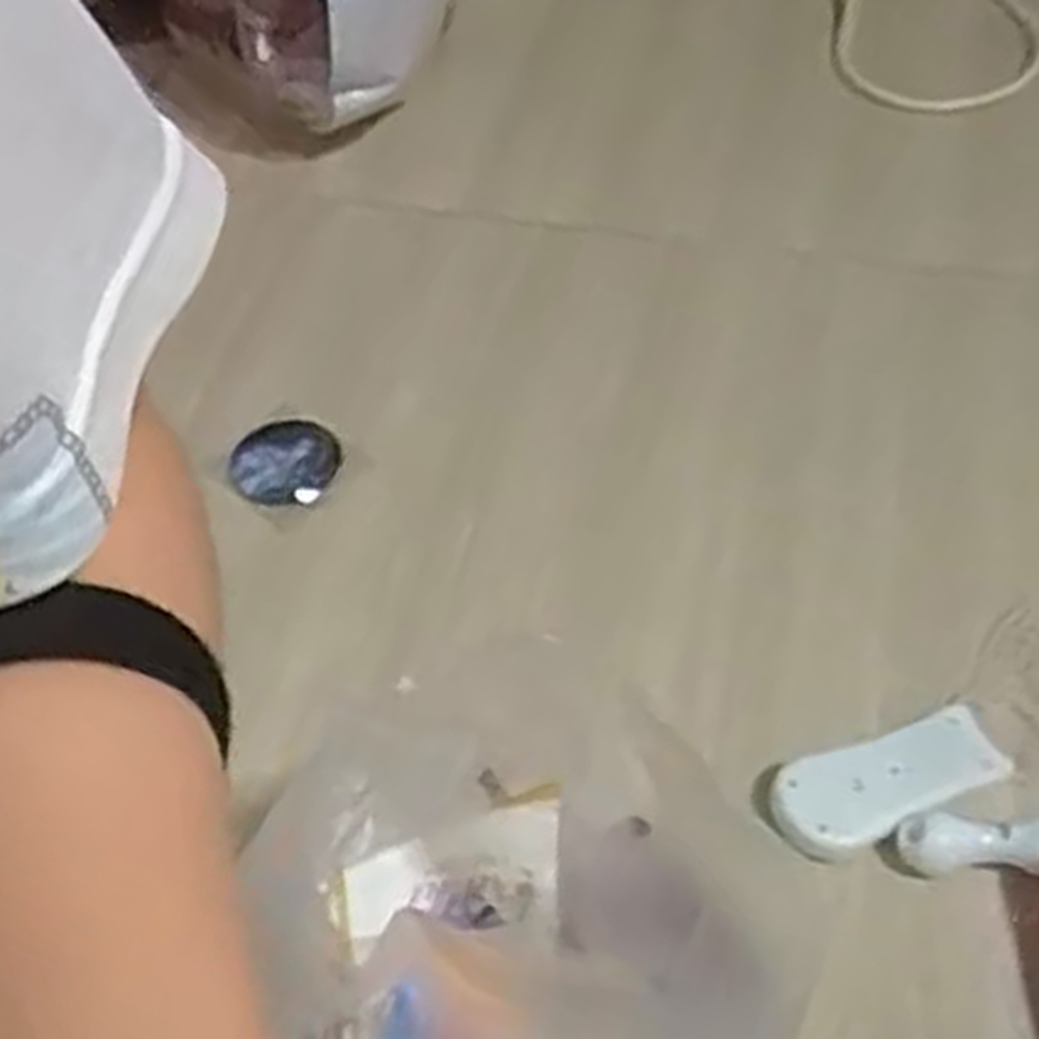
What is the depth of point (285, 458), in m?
0.749
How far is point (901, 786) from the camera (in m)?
0.590
